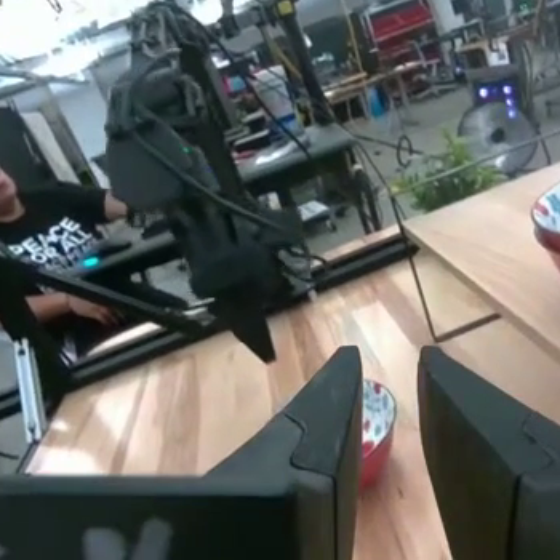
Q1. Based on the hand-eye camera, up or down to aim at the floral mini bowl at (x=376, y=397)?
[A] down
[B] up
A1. [A] down

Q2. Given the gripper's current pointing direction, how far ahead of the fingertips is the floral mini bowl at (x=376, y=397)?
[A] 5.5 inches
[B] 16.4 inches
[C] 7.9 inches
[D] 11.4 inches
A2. [D] 11.4 inches

